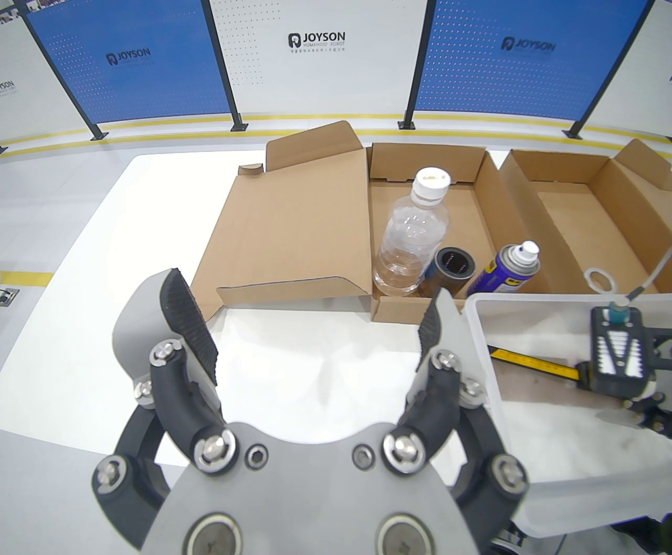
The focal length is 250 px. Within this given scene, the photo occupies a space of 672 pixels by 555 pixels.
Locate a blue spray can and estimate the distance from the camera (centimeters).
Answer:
(506, 268), 27.8 centimeters

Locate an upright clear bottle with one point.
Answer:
(412,237)

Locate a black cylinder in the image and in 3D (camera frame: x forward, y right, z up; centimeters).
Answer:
(453, 265), at (32.3, 17.6, 2.0)

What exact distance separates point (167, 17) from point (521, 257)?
2605 mm

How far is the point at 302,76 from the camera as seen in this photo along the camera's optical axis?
1.901 metres

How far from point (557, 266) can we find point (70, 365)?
0.707 metres

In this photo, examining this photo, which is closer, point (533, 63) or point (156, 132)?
point (533, 63)

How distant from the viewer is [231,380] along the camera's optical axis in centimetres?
31.5

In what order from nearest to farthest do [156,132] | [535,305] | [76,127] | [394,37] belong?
[535,305] < [394,37] < [156,132] < [76,127]

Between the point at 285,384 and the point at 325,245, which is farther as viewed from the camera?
the point at 325,245

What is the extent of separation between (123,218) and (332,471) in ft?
1.972

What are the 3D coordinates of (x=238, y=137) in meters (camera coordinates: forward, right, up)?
(2.144, -0.688, 1.233)

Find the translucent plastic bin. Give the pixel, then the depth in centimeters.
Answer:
[480, 336], 23.5 centimeters

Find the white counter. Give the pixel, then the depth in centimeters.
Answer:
(79, 295), 39.3 centimeters

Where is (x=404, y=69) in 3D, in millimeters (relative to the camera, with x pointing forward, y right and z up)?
(1790, 645, 1570)

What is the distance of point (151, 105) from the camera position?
84.12 inches

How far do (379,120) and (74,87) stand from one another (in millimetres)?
2734

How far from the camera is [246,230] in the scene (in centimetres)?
42.9

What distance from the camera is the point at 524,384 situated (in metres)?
0.293

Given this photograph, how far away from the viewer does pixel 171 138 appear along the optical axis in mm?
2198

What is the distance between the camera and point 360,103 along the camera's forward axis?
2032 mm

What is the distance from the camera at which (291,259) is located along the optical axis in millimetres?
362
